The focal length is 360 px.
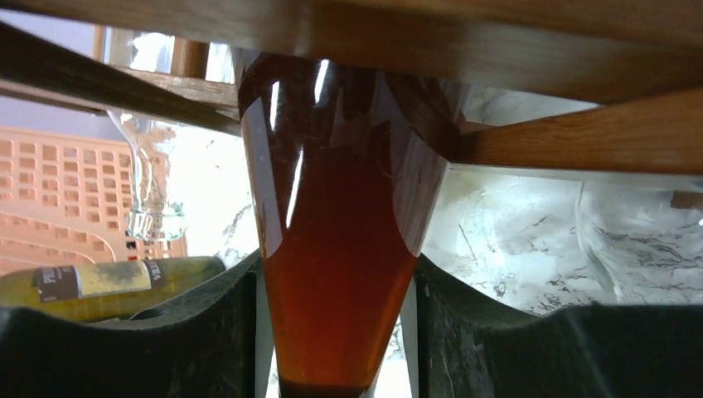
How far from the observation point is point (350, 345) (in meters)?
0.097

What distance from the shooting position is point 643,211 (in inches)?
6.42

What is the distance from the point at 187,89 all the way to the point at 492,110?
6.69 inches

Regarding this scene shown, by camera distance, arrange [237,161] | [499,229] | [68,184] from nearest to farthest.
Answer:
[499,229] < [237,161] < [68,184]

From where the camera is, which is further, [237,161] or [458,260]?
[237,161]

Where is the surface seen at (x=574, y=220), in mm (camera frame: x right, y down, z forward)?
(113, 10, 182)

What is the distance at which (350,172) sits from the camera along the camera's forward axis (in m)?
0.083

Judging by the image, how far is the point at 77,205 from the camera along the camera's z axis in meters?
0.442

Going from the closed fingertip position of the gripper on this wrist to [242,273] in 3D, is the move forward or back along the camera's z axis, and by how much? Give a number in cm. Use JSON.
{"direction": "back", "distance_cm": 4.6}

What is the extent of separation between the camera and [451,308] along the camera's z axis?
0.076 metres

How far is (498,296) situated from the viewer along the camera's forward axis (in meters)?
0.207

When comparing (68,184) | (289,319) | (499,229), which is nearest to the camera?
(289,319)

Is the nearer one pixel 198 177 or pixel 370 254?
pixel 370 254

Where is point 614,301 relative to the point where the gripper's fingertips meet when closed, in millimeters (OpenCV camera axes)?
(130, 29, 20)

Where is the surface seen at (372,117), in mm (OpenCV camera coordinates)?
(4, -19, 79)

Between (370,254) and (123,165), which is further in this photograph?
(123,165)

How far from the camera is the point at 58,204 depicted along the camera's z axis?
1.408 ft

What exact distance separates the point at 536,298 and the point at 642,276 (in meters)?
0.048

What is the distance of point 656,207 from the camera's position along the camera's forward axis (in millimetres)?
160

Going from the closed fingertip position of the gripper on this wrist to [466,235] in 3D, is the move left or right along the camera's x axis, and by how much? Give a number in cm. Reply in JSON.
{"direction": "right", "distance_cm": 7.5}

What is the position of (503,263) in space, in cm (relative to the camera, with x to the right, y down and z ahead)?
(8.6, 3.6, 20.6)

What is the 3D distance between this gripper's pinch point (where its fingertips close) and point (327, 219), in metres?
0.064

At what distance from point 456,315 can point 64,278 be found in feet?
1.231

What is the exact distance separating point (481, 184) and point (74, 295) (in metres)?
0.352

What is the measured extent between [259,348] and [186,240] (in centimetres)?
46.3

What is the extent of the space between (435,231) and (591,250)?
3.48 inches

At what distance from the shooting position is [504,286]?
8.08 inches
